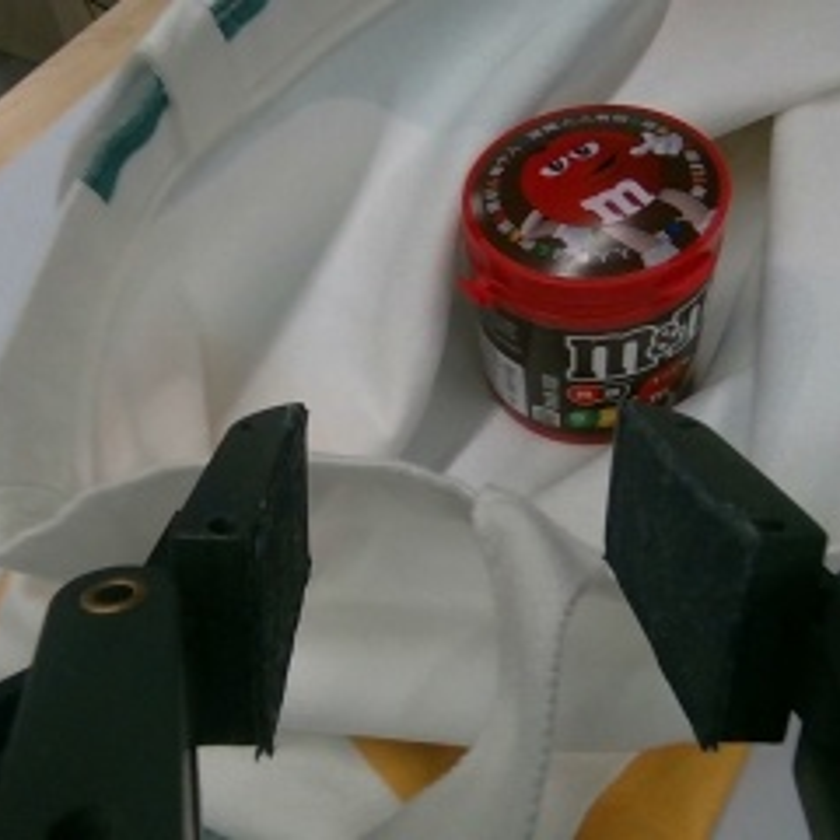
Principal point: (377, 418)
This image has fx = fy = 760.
(1) Tell me the x, y and z of the red lid as seen from the camera, in centimetres, with x forward, y right, z up.
Solution: (18.2, 5.3, 5.7)
